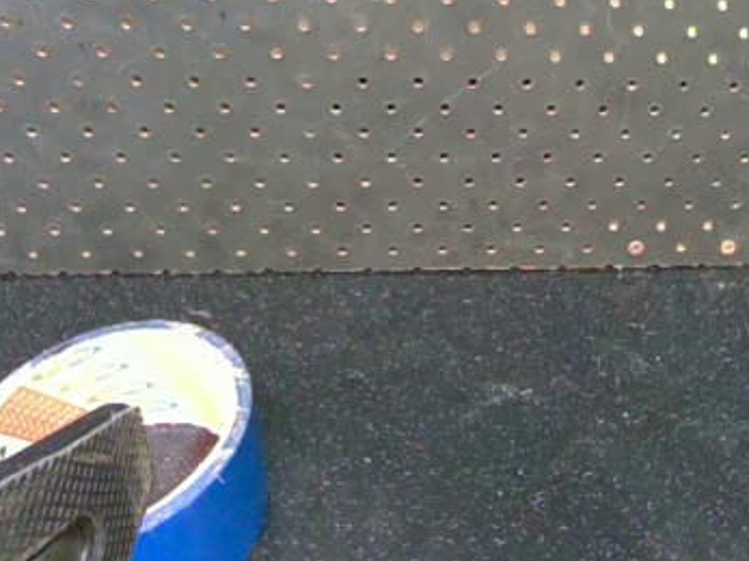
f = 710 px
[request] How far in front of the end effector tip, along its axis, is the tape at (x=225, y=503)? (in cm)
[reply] 7.0 cm
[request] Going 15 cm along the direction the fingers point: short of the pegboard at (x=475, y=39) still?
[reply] Yes
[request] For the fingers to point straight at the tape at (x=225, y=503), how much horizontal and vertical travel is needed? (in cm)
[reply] 7.7 cm to the left / 11.1 cm down
